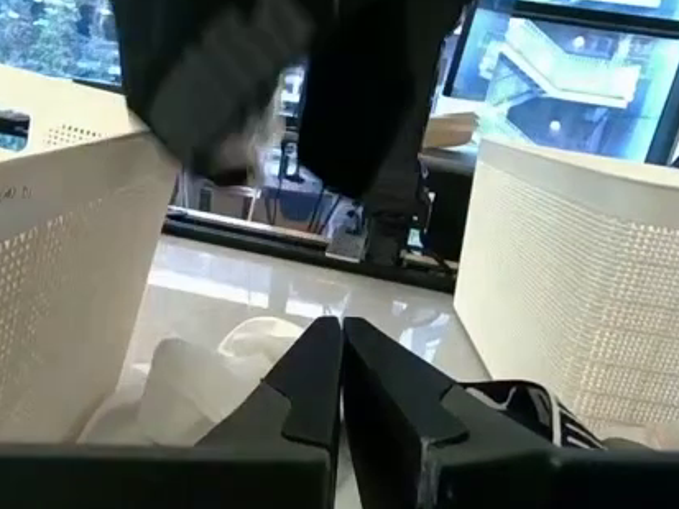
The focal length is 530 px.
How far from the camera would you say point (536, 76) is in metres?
3.054

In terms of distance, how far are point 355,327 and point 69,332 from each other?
6.73 inches

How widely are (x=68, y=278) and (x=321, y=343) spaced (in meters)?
0.149

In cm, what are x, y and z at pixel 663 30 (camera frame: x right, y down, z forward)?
(166.9, -116.9, 295.1)

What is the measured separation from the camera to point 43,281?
17.7 centimetres

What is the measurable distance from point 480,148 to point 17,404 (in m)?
0.489

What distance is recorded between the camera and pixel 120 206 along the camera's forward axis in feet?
0.725

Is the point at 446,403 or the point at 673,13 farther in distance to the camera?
the point at 673,13

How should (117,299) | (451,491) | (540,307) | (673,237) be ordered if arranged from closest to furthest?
(451,491), (117,299), (673,237), (540,307)

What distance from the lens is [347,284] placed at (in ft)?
2.373

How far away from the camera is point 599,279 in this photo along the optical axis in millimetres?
347

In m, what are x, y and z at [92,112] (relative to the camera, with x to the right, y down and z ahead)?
(-0.153, -0.088, 0.314)

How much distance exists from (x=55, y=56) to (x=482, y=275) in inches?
133.66

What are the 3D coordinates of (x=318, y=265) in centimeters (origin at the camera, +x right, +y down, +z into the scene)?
(-3.4, 1.6, 77.7)

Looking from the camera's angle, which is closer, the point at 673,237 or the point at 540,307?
the point at 673,237

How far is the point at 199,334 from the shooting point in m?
0.510

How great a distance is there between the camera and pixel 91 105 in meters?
0.313

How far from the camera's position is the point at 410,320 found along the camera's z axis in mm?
643

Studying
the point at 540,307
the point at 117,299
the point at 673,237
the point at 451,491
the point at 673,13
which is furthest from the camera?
the point at 673,13

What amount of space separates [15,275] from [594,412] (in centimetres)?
35.6

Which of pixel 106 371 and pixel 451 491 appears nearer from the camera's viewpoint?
pixel 451 491

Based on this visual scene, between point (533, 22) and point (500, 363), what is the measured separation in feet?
9.746

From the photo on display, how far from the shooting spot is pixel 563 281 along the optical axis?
0.384 meters
